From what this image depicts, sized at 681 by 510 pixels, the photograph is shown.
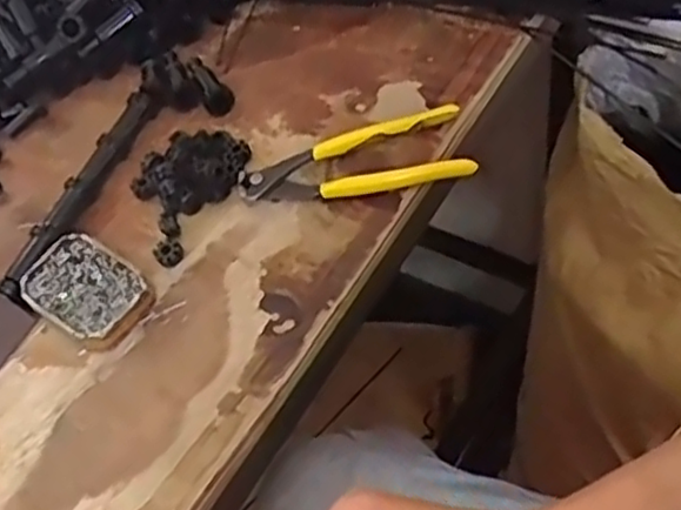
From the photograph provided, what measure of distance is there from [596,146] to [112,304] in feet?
1.25

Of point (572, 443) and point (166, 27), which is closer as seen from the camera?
point (166, 27)

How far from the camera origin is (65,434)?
1.554 ft

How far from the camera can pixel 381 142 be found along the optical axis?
0.55 m

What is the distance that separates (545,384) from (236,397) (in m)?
0.46

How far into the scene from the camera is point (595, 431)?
0.77 metres

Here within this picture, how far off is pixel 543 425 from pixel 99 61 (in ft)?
2.01

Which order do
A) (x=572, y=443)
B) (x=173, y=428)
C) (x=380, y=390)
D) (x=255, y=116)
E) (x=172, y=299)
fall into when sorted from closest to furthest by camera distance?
(x=173, y=428) < (x=172, y=299) < (x=255, y=116) < (x=572, y=443) < (x=380, y=390)

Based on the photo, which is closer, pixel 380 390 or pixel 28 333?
pixel 28 333

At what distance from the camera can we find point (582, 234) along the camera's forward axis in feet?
2.20

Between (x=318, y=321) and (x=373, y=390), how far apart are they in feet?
2.41

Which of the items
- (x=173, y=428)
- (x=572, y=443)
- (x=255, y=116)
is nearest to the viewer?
(x=173, y=428)

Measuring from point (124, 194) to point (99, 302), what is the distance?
10.1 centimetres

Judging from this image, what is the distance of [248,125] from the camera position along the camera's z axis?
1.928 ft

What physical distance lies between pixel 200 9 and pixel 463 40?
0.23 metres

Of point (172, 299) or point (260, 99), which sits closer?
point (172, 299)

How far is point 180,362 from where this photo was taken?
487 mm

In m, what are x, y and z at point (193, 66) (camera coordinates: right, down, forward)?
(-0.121, -0.155, 0.626)

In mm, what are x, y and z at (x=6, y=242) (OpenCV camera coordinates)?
(-252, -9, 574)

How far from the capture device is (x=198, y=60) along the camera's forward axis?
629 mm

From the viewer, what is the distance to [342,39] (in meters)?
0.62

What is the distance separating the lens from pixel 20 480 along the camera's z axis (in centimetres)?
46.0

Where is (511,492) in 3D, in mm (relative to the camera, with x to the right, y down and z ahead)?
(112, 156, 499)
